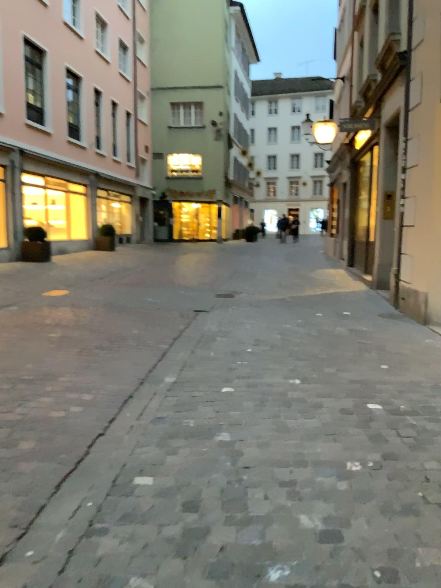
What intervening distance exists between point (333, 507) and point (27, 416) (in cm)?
197

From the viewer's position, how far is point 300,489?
228 cm

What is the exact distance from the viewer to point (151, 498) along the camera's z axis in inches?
87.5

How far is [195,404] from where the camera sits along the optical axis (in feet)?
11.0

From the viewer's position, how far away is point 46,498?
222 cm

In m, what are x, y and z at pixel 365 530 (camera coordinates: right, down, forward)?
(0.58, 0.97, 1.96)

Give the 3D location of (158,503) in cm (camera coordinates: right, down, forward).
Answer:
(-27, 96, 219)

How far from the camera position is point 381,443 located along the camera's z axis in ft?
8.95

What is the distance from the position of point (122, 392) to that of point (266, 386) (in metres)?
1.08

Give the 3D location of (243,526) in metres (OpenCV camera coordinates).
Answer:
(0.10, 0.98, 2.00)

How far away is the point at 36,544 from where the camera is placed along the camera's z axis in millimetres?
1913

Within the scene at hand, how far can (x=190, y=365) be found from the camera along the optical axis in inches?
166

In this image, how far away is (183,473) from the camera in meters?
2.44

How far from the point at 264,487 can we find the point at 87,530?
32.0 inches

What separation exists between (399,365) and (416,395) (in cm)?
71

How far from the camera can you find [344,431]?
9.47 ft
